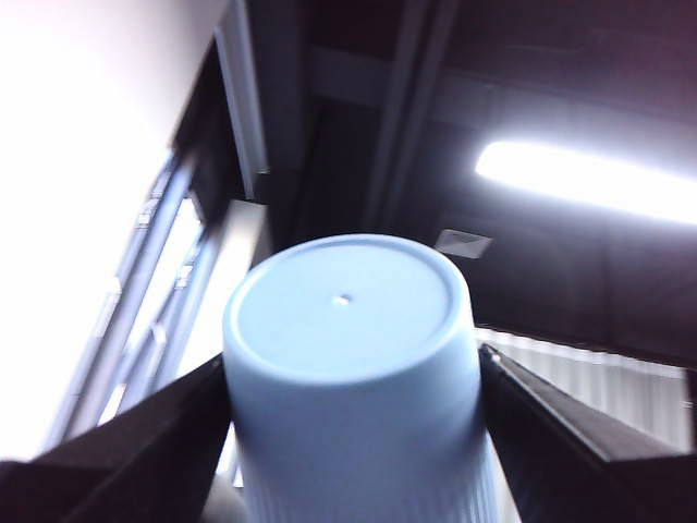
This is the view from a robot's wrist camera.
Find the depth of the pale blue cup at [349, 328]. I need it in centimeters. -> 9.9cm
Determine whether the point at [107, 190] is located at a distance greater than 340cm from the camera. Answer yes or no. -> no
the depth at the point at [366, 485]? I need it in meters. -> 0.095m
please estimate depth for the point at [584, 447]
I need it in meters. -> 0.082m
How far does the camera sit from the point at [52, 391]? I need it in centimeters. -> 136.6cm
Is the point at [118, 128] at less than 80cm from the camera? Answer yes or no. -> no
